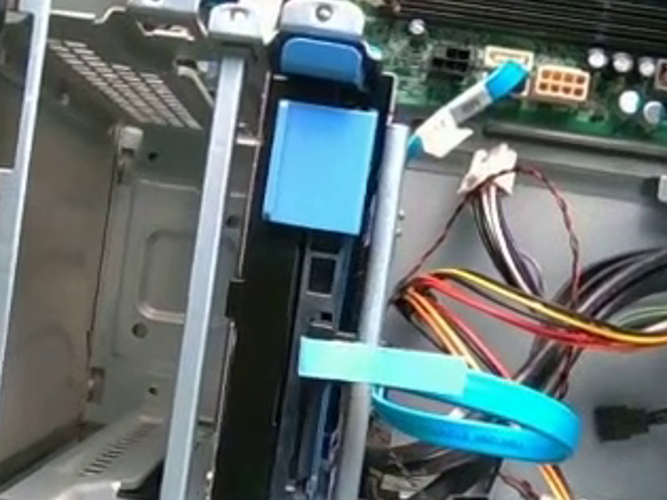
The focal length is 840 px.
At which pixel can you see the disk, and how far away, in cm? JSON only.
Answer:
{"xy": [282, 363], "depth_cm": 18.2}

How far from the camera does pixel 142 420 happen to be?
310mm

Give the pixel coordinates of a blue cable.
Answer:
[469, 412]

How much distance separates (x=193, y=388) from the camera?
0.593 feet

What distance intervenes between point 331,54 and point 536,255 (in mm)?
182

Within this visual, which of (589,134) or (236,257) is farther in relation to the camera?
(589,134)

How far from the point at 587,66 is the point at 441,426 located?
0.528ft

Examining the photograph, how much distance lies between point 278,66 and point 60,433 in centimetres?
16.7

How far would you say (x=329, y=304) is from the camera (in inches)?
7.20

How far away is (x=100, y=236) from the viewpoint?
323 millimetres

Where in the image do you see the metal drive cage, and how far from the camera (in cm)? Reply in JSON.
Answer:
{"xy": [77, 320], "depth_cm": 29.9}

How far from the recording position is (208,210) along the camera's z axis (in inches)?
7.17

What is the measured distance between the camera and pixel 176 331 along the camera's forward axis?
0.331m

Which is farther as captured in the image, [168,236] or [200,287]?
[168,236]

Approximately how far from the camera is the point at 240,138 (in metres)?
0.187

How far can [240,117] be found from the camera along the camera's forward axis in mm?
187

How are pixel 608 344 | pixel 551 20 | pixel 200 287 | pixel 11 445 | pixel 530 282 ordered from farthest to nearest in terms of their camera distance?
pixel 551 20
pixel 530 282
pixel 608 344
pixel 11 445
pixel 200 287

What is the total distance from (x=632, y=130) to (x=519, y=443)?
0.155 meters

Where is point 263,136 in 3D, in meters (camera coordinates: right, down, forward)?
(-0.015, -0.024, 0.183)

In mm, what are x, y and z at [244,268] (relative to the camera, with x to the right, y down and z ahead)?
(-20, 4, 183)
